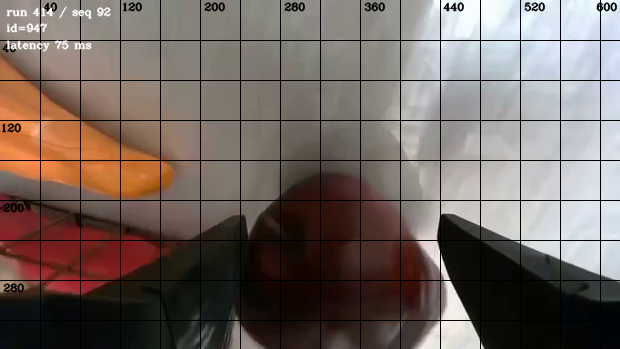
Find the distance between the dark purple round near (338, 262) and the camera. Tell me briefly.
It's 3.7 inches away.
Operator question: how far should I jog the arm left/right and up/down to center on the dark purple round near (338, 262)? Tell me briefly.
Approximately 0.1 inches to the left and 0.1 inches down.
